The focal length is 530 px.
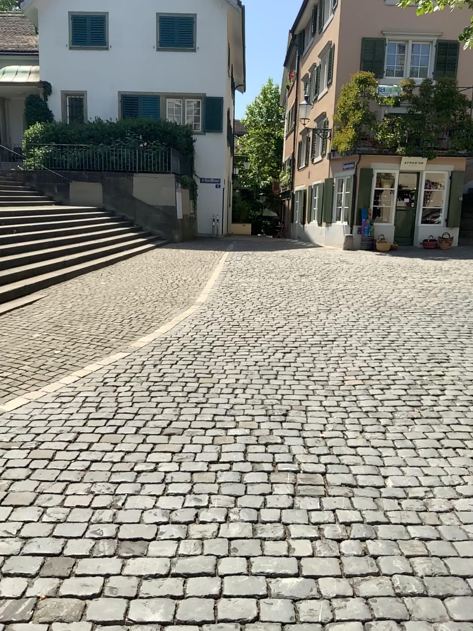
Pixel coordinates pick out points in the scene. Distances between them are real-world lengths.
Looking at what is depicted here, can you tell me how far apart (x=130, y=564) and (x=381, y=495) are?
1392mm

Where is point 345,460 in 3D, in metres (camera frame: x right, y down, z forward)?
(0.67, 0.91, 3.26)

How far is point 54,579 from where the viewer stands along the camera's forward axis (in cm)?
224

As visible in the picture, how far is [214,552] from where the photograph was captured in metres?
2.42

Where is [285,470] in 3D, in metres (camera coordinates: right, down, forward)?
(0.29, 0.94, 3.15)

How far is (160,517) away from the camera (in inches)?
106

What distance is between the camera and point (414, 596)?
215 centimetres

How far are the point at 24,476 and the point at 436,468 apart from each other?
2.46 meters

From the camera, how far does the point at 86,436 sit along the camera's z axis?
3539 mm

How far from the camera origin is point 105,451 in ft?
11.0

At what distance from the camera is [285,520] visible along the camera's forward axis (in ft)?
8.74

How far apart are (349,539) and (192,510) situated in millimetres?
814

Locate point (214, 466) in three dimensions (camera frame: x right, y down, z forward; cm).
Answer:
(-14, 93, 320)

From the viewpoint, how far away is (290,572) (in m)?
2.29

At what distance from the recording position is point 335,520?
267 centimetres
